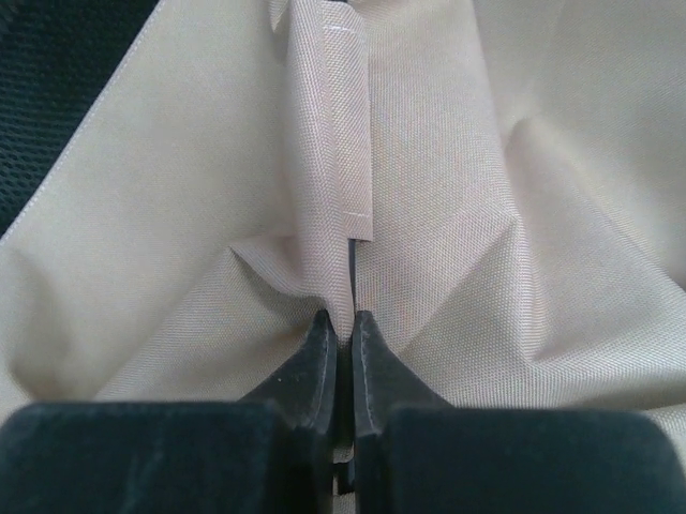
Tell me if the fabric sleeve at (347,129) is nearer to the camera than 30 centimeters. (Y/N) Y.
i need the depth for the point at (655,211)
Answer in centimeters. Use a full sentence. From the lens, the point at (655,211) is about 17.2 centimeters away.
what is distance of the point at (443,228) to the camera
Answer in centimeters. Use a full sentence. Looking through the camera, the point at (443,228) is about 15.9 centimeters away.
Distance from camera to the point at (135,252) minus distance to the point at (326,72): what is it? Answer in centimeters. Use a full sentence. The difference in camera distance, the point at (135,252) minus the point at (326,72), is 5.0 centimeters.
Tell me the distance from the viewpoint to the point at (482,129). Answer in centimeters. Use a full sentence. From the look of it, the point at (482,129) is 16.6 centimeters from the camera.
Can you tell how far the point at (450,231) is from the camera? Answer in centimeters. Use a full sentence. Along the camera's viewing axis, the point at (450,231) is 15.9 centimeters out.
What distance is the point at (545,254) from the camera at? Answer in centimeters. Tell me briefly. The depth at the point at (545,254) is 16.2 centimeters.
